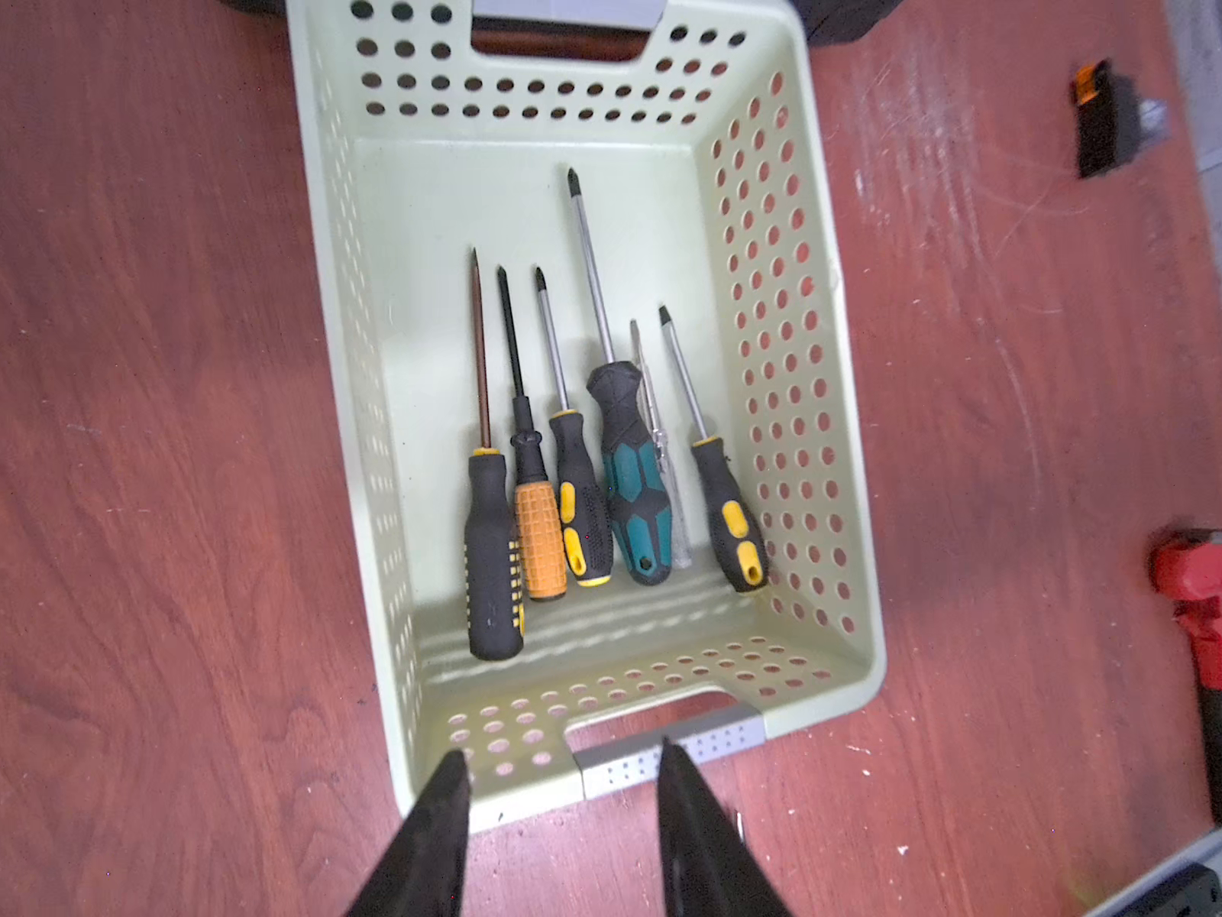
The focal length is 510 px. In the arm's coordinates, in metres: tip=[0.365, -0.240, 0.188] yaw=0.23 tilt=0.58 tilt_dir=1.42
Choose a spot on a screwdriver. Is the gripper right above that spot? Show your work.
Screwdriver: at (729, 517)
Where the gripper would land: (487, 609)
Offset right in the image ≈ 0.131 m
Offset up in the image ≈ 0.038 m
Image right, in the arm's axes = (cos(yaw), sin(yaw)) = (cos(0.23), sin(0.23)) = (0.974, 0.228)
Image up, in the arm's axes = (-sin(yaw), cos(yaw)) = (-0.228, 0.974)
Move = offset right × image right + offset up × image up = 0.131 × (0.974, 0.228) + 0.038 × (-0.228, 0.974) = (0.119, 0.067) m
Goal = tip + move = (0.365, -0.240) + (0.119, 0.067) = (0.484, -0.173) m
Distance to move = √(0.119² + 0.067²) = 0.137 m
Lined up (within 0.02 m)? 0.137 ≥ 0.02, so no
